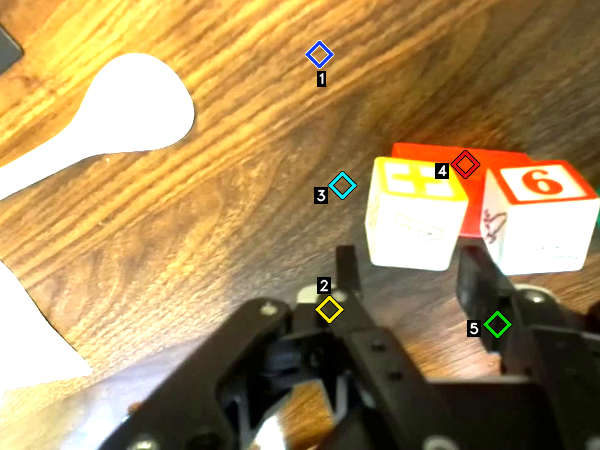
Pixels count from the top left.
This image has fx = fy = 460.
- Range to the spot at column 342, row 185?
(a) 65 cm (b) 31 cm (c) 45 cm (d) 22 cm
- d
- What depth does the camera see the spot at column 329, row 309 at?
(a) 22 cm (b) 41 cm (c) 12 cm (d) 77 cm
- c
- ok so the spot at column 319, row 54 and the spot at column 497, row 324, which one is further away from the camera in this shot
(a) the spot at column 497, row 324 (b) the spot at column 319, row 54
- b
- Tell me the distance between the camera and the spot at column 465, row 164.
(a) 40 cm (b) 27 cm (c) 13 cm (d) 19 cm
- d
